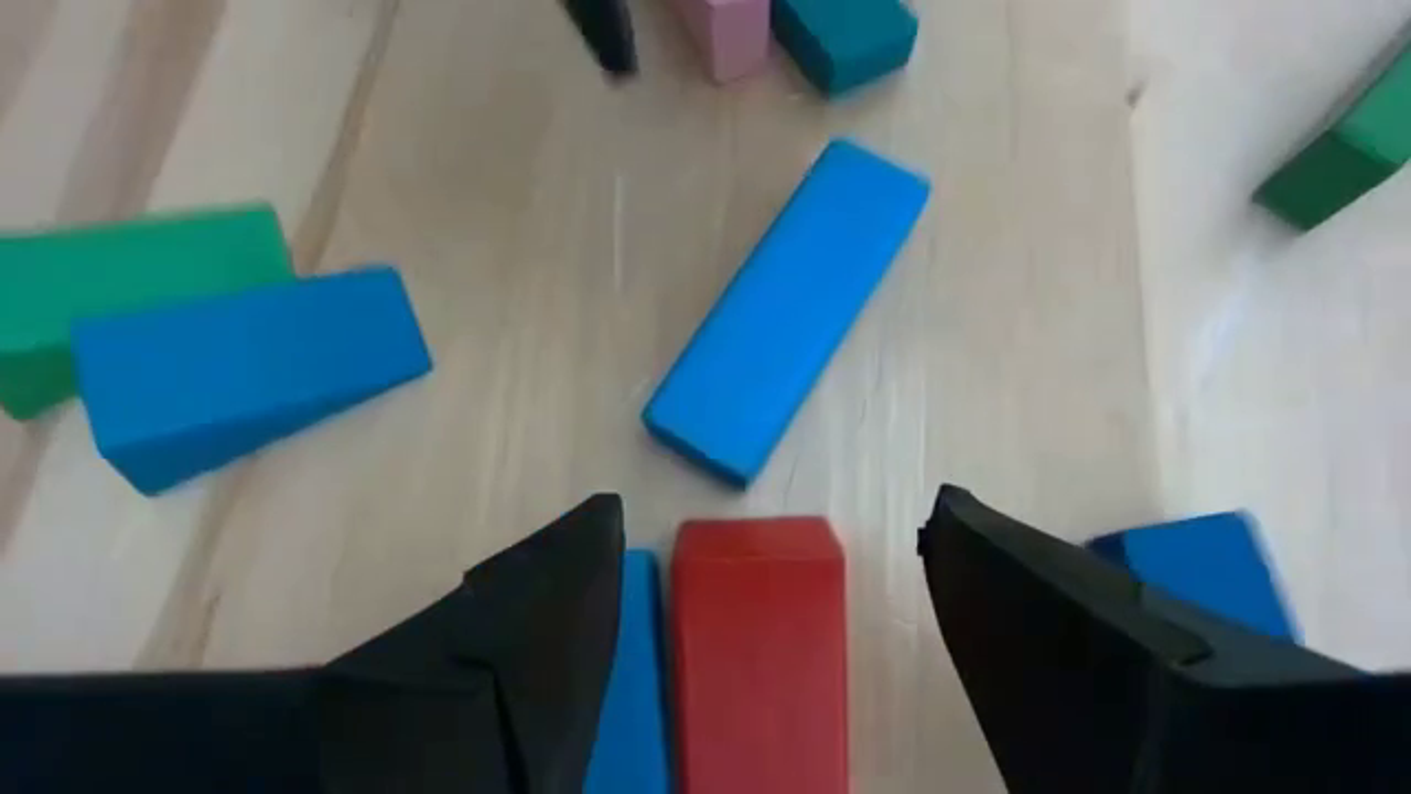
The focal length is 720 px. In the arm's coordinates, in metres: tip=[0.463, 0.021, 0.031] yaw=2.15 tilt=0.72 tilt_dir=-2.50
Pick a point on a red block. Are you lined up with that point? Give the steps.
Red block: at (757, 640)
Going straight down, the gripper lands at: (773, 537)
Error right in the picture ≈ -0.002 m
Error up in the picture ≈ -0.016 m
Picture right, in the arm's axes = (cos(yaw), sin(yaw)) = (cos(2.15), sin(2.15)) = (-0.547, 0.837)
Picture up, in the arm's axes = (-sin(yaw), cos(yaw)) = (-0.837, -0.547)
Move = error right * picture right + error up * picture up = -0.002 * (-0.547, 0.837) + (-0.016) * (-0.837, -0.547) = (0.014, 0.007) m
New position = tip + move = (0.463, 0.021) + (0.014, 0.007) = (0.477, 0.028) m
Distance to move = sqrt(0.014^2 + 0.007^2) = 0.016 m
Lined up (within 0.02 m)? 0.016 < 0.02, so yes
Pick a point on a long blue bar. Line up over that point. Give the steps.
Long blue bar: at (790, 307)
Going straight down, the gripper lands at: (773, 537)
Error right in the picture ≈ 0.005 m
Error up in the picture ≈ 0.047 m
Picture right, in the arm's axes = (cos(yaw), sin(yaw)) = (cos(2.15), sin(2.15)) = (-0.547, 0.837)
Picture up, in the arm's axes = (-sin(yaw), cos(yaw)) = (-0.837, -0.547)
Move = error right * picture right + error up * picture up = 0.005 * (-0.547, 0.837) + 0.047 * (-0.837, -0.547) = (-0.042, -0.022) m
New position = tip + move = (0.463, 0.021) + (-0.042, -0.022) = (0.421, -0.001) m
Distance to move = sqrt((-0.042)^2 + (-0.022)^2) = 0.047 m
Lined up before the move (within 0.02 m)? 0.047 >= 0.02, so no
